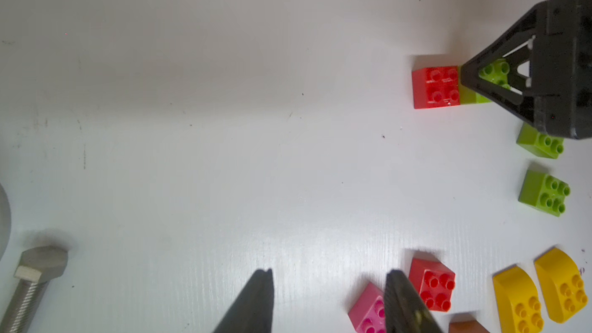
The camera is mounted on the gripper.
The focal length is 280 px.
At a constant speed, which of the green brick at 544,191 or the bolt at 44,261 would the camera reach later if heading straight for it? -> The green brick.
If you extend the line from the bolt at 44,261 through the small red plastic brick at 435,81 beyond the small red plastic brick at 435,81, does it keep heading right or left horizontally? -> Right.
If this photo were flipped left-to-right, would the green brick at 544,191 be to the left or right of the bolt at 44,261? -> Left.
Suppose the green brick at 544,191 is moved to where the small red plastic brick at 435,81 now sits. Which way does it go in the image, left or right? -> Left.
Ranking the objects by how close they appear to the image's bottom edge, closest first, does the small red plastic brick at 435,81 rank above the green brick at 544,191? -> No.
